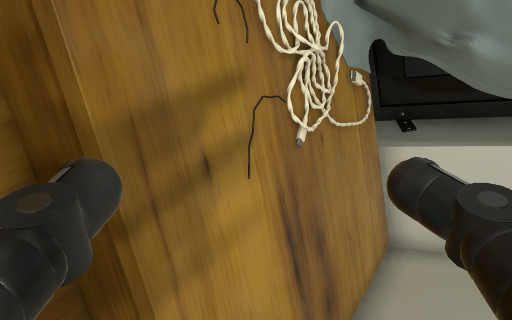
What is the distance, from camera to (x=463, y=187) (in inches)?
4.52

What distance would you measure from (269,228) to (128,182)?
18.8cm

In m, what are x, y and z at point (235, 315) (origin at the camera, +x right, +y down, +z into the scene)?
(-0.018, 0.135, 0.411)

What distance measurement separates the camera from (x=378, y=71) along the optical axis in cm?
83.7

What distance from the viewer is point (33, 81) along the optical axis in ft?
1.16

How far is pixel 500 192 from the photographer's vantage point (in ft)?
0.37

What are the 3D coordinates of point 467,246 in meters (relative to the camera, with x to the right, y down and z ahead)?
(0.047, 0.019, 0.105)

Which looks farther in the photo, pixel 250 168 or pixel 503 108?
pixel 503 108

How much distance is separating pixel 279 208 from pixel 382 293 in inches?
12.24

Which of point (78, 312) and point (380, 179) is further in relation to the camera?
point (380, 179)

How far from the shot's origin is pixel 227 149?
1.306ft

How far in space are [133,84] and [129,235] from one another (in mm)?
98

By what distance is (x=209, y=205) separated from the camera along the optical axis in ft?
1.24

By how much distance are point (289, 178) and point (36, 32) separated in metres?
0.27

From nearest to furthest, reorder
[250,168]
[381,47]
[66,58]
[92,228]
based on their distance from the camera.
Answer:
1. [92,228]
2. [66,58]
3. [250,168]
4. [381,47]

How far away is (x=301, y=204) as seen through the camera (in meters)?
0.52

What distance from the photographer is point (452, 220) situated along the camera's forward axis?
113mm

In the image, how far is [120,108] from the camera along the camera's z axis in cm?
29.9

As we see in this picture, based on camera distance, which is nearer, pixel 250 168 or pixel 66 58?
pixel 66 58

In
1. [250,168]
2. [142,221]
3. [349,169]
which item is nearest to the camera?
[142,221]

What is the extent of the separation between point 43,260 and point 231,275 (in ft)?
1.03

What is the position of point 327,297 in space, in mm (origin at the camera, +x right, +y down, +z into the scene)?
(88, 169, 579)

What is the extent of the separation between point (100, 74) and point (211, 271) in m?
0.18
